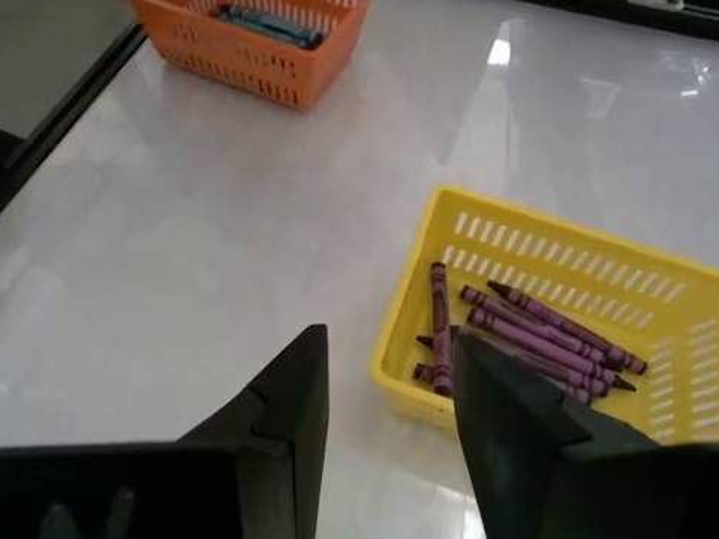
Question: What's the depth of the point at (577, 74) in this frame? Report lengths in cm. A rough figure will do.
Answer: 42 cm.

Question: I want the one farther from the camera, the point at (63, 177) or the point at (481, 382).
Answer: The point at (63, 177).

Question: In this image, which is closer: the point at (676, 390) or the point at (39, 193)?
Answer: The point at (676, 390).

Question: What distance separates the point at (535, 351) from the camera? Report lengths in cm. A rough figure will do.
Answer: 25 cm.

